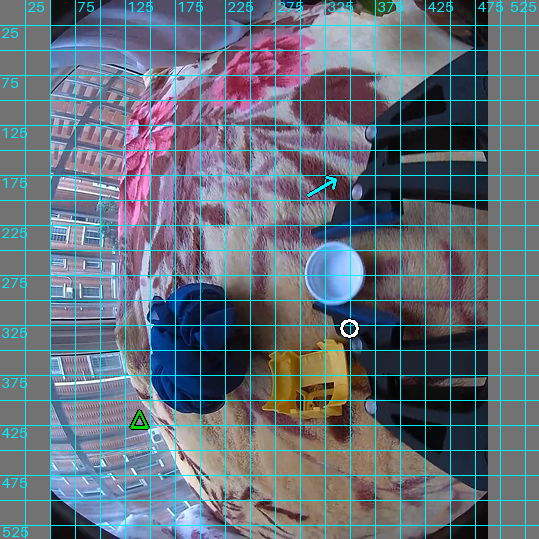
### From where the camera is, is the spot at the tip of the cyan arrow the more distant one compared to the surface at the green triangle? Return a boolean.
false

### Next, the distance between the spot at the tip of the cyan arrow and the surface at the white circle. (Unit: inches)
3.6 inches

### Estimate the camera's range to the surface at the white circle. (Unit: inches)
3.5 inches

